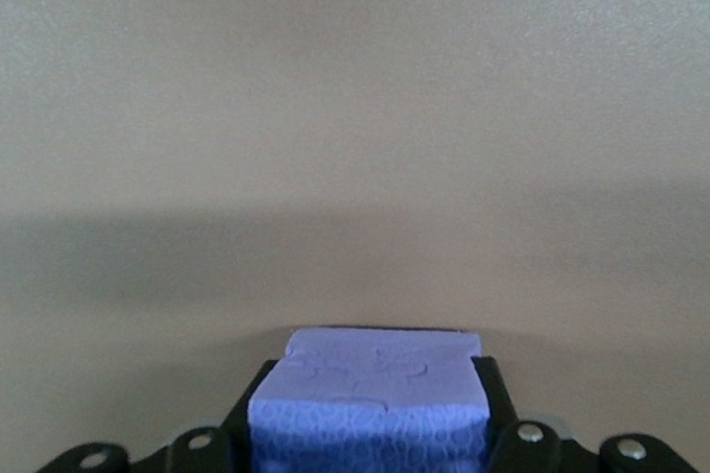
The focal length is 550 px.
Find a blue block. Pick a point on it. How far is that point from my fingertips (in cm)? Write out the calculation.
Where the fingertips would meet: pixel (381, 380), depth ≈ 16.4 cm
Blue block: pixel (367, 420), depth ≈ 11.7 cm
Forward = object depth − fingertip depth = 11.7 − 16.4 = -4.7 cm
Right of the fingertips ≈ 0.0 cm
Down from the fingertips ≈ -0.8 cm
Straight-line distance = √(forward² + right² + down²) = √((-4.7)² + 0.0² + (-0.8)²) = 4.8 cm
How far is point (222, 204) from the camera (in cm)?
18.0
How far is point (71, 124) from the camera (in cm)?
17.8
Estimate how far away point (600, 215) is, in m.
0.177
